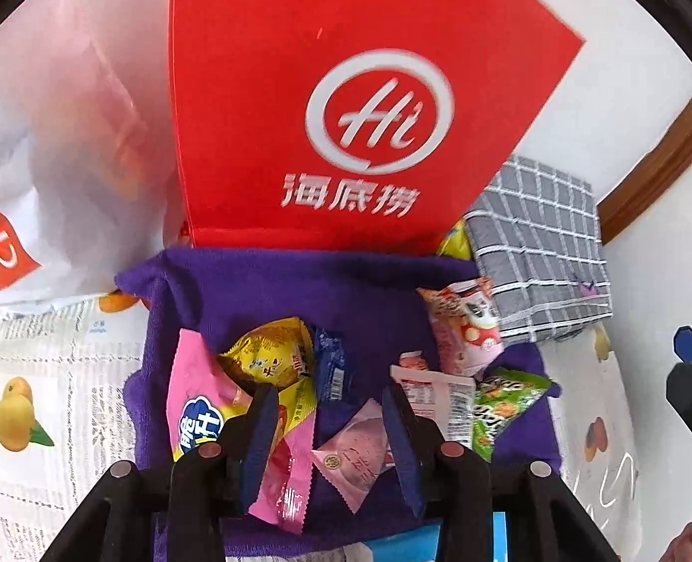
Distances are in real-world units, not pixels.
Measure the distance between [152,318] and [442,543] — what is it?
0.655 feet

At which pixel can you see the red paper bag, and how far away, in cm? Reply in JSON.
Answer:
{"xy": [336, 117], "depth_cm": 14.9}

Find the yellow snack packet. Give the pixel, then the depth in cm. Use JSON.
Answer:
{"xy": [268, 356], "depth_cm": 16.4}

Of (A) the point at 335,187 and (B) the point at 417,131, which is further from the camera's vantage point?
(A) the point at 335,187

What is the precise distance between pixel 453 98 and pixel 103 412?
30.6cm

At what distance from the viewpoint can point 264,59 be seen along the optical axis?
4.37 inches

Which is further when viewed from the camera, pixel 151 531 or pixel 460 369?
pixel 460 369

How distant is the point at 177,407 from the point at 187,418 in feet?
0.047

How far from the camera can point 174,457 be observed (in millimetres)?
134

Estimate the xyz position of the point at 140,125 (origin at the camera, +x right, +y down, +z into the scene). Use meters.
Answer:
(-0.141, -0.116, 0.161)

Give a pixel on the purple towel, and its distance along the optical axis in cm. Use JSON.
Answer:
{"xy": [286, 291], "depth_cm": 23.9}

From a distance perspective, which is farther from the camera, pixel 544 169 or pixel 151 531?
pixel 544 169

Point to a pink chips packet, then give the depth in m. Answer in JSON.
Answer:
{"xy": [196, 396], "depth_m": 0.134}

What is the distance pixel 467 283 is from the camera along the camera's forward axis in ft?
0.817

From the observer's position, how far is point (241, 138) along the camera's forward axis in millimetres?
148

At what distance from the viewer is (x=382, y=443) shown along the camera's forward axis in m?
0.184

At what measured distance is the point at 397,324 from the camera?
0.847 feet

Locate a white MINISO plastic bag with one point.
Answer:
[11, 192]

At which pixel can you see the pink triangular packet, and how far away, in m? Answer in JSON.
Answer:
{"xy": [360, 454], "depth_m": 0.175}

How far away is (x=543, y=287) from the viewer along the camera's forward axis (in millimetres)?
280

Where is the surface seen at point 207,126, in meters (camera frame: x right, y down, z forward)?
(-0.071, -0.083, 0.135)

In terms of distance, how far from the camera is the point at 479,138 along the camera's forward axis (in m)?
0.174

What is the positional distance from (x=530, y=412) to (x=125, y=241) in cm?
37.1
